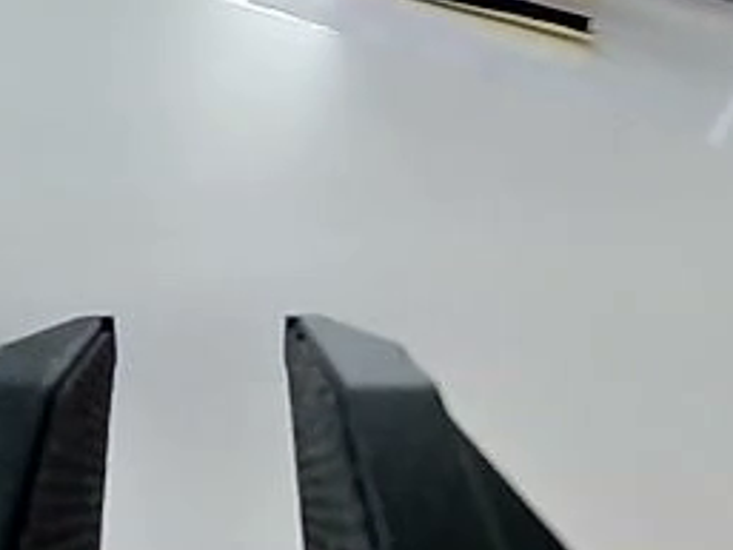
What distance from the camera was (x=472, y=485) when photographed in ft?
0.22

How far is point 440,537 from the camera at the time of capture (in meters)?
0.06

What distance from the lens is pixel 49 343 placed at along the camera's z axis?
0.275 feet

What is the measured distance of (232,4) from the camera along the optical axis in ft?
1.70
